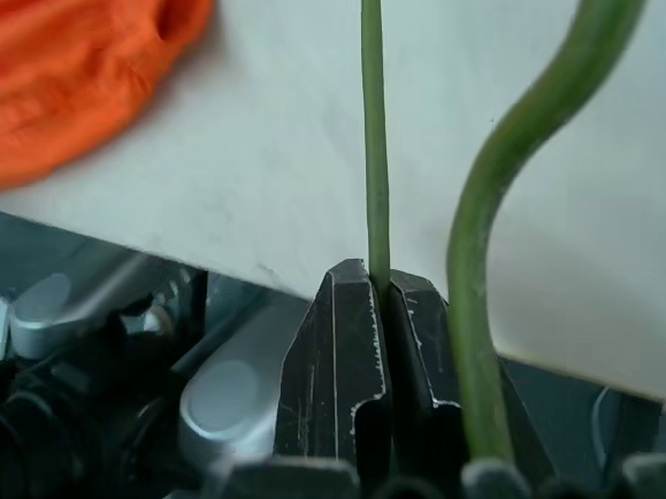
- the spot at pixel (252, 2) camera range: 180mm
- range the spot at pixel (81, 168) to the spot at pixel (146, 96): 69mm
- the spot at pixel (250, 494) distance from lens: 47mm
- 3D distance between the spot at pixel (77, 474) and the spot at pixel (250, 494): 335mm
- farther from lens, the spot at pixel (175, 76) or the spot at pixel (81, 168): the spot at pixel (81, 168)
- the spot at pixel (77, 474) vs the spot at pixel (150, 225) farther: the spot at pixel (77, 474)
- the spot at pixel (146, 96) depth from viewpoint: 197mm
